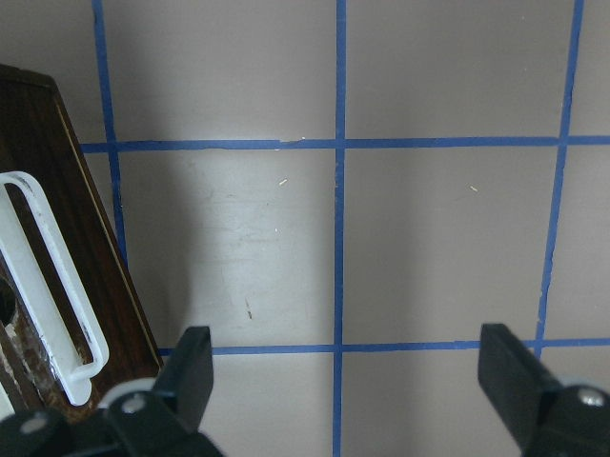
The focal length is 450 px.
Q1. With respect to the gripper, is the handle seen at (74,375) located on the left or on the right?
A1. My answer: left.

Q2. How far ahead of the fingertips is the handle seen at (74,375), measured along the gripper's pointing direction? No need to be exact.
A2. About 16cm along the axis.

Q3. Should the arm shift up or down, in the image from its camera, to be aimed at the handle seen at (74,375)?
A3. Down, in its own frame.

